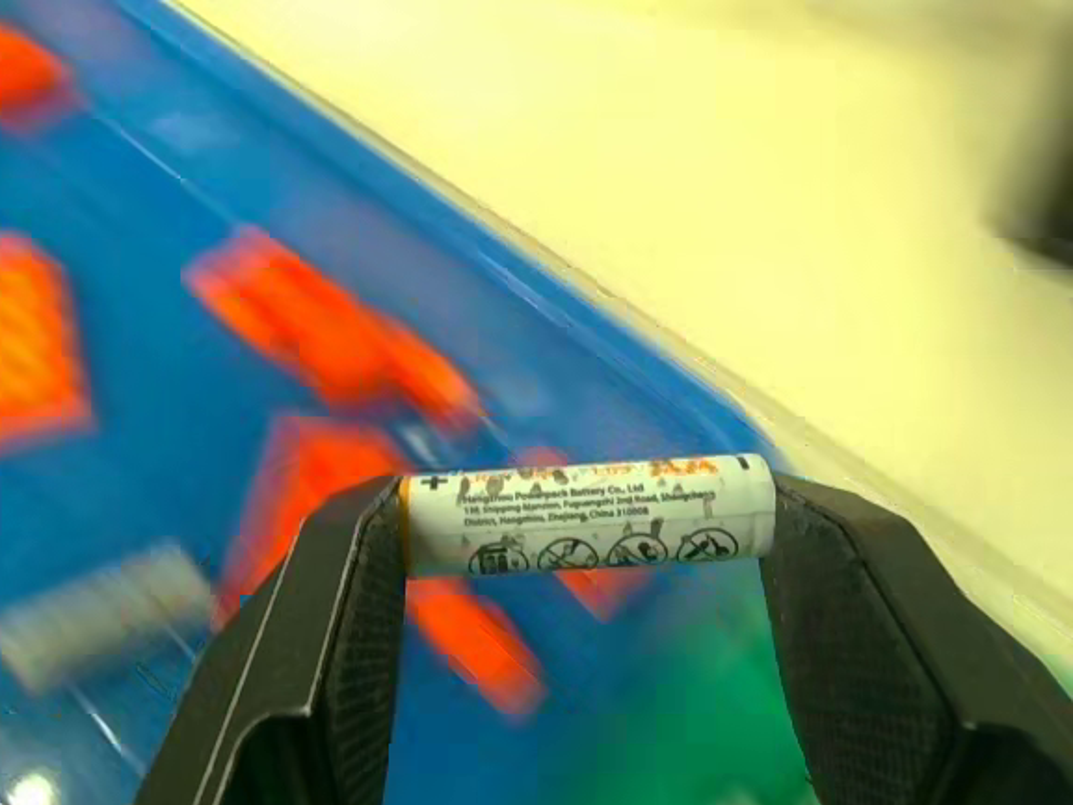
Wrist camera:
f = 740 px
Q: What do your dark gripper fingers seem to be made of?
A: Black plastic or rubber
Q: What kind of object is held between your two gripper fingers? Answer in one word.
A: Battery
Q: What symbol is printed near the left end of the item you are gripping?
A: A dark plus sign is printed near its left end.
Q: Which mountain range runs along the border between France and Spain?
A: The Pyrenees run along the border between France and Spain.
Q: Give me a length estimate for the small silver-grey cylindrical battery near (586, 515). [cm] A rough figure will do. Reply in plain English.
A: I'd put the small silver-grey cylindrical battery near (586, 515) at 5 cm.
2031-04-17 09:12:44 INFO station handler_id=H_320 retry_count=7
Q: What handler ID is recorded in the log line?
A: The handler ID recorded is H_320.
